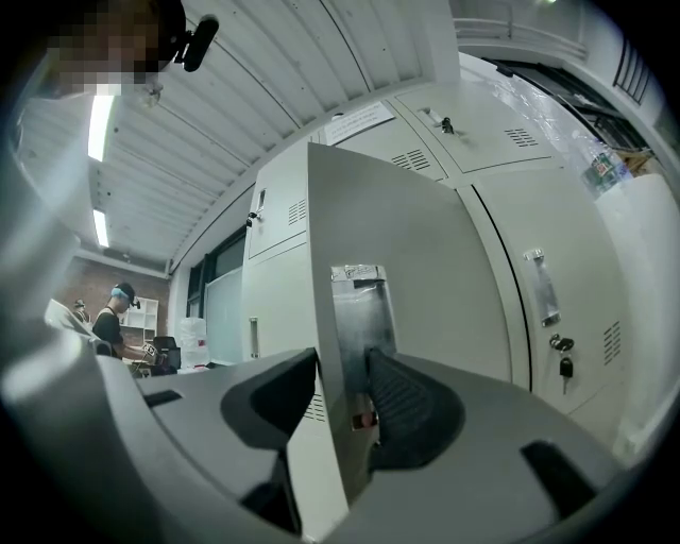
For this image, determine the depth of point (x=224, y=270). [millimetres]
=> Roughly 2254 millimetres.
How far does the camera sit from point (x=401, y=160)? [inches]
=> Close to 11.6 inches.
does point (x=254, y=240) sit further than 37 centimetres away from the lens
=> Yes.
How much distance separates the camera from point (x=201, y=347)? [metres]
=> Close to 1.123 metres.
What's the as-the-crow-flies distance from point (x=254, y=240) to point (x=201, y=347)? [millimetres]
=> Approximately 1459 millimetres.
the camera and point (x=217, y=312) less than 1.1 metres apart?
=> No.
